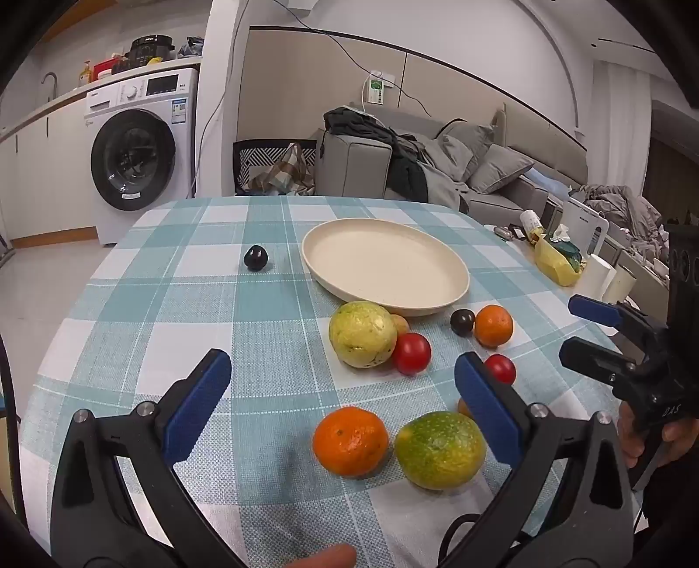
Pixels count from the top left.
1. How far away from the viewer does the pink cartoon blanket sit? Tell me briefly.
I can't spot any pink cartoon blanket.
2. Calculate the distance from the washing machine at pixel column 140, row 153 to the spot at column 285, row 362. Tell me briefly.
It's about 141.9 cm.
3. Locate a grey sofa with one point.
column 498, row 208
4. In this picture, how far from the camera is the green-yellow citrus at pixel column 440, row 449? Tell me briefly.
The camera is 12.1 cm from the green-yellow citrus at pixel column 440, row 449.
